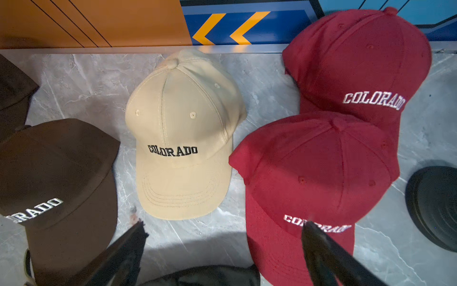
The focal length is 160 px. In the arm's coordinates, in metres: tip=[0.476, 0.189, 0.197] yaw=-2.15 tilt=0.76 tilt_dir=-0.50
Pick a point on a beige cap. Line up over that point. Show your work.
Beige cap: pixel (186, 109)
Where the gripper would land: (232, 205)
Gap right in the image ~ -0.058 m
Gap up in the image ~ 0.118 m
Image right, in the arm's axes = (cos(yaw), sin(yaw)) = (cos(-2.15), sin(-2.15)) = (-0.547, -0.837)
Image up, in the arm's axes = (-sin(yaw), cos(yaw)) = (0.837, -0.547)
Move = gap right * image right + gap up * image up = -0.058 * (-0.547, -0.837) + 0.118 * (0.837, -0.547) = (0.130, -0.016) m
New position = tip + move = (0.476, 0.189) + (0.130, -0.016) = (0.606, 0.173) m
Distance to move = sqrt(0.130**2 + (-0.016)**2) = 0.131 m
Lined up already (within 0.02 m)? 0.131 >= 0.02, so no
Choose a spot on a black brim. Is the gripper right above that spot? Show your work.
Black brim: pixel (64, 246)
Where the gripper would land: (232, 205)
Gap right in the image ~ -0.257 m
Gap up in the image ~ -0.056 m
Image right, in the arm's axes = (cos(yaw), sin(yaw)) = (cos(-2.15), sin(-2.15)) = (-0.547, -0.837)
Image up, in the arm's axes = (-sin(yaw), cos(yaw)) = (0.837, -0.547)
Move = gap right * image right + gap up * image up = -0.257 * (-0.547, -0.837) + (-0.056) * (0.837, -0.547) = (0.094, 0.246) m
New position = tip + move = (0.476, 0.189) + (0.094, 0.246) = (0.570, 0.435) m
Distance to move = sqrt(0.094**2 + 0.246**2) = 0.263 m
Lined up (within 0.02 m)? 0.263 >= 0.02, so no
